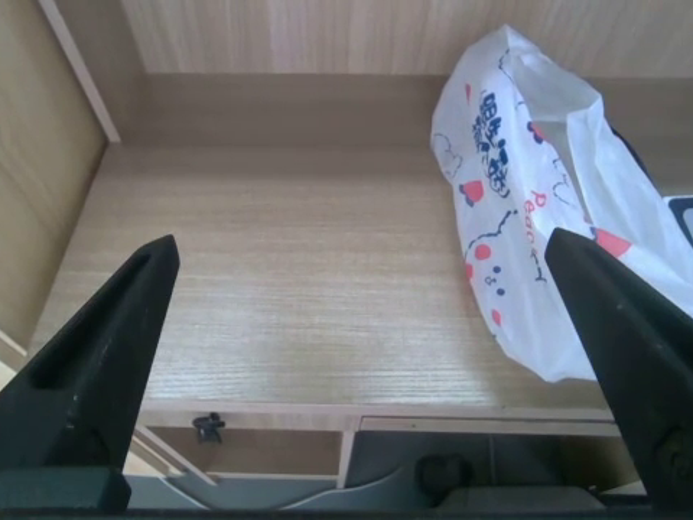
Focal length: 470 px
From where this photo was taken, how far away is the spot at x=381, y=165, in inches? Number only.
22.0
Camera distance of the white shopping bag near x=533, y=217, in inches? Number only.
14.3
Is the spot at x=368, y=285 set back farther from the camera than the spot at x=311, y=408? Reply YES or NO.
YES
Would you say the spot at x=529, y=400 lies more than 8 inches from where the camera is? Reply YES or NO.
YES
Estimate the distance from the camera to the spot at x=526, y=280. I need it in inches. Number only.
15.3
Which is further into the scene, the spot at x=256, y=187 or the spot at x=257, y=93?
spot at x=257, y=93
